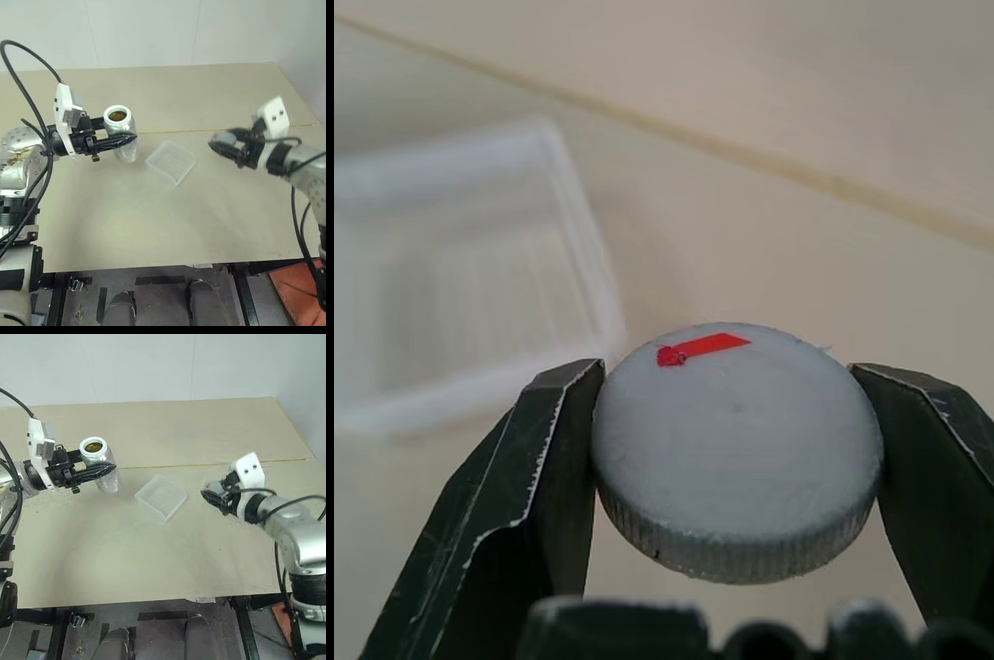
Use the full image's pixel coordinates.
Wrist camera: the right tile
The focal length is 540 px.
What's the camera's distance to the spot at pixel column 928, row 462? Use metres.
0.071 m.

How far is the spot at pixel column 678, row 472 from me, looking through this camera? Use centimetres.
7.9 cm.

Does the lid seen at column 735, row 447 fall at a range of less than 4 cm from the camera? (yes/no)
No.

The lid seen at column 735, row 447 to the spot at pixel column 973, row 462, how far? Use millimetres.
32 mm.

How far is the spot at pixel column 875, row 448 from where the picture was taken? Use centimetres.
8.3 cm.

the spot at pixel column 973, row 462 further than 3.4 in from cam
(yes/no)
No.

